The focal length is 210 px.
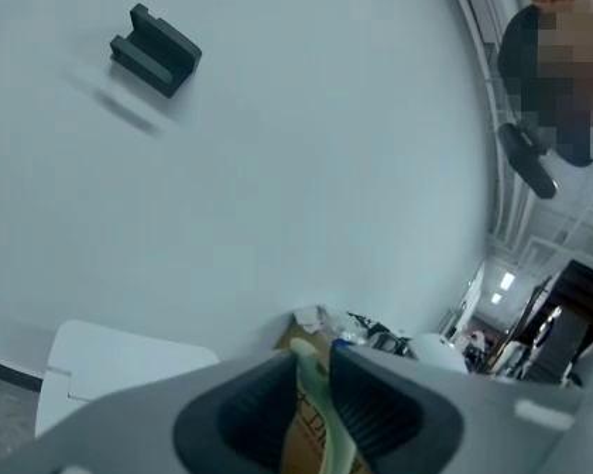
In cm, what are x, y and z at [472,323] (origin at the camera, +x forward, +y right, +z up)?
(387.5, 414.0, -202.9)

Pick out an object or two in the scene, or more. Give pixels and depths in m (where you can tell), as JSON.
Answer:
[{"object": "white wall", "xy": [318, 96], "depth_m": 0.579}, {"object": "dark bracket", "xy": [157, 47]}]

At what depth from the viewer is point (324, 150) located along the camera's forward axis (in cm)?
65.7

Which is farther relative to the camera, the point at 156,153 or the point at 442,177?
the point at 442,177

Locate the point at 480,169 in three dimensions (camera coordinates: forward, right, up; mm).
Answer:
(1570, 1723, 657)

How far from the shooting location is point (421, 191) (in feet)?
3.50

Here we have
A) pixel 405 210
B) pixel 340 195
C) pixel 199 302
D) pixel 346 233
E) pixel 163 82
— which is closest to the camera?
pixel 163 82

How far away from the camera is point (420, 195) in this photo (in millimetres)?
1072

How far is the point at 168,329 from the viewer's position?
57.8cm

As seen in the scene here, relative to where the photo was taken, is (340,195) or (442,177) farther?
(442,177)

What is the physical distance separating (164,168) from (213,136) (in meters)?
0.14

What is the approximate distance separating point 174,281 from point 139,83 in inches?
19.53

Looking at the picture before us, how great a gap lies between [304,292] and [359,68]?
85.9 cm

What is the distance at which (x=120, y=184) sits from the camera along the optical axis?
404 mm

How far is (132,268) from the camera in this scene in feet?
1.55

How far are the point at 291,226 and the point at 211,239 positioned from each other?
256 millimetres

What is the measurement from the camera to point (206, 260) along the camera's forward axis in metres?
0.58

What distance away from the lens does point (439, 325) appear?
284.6 cm
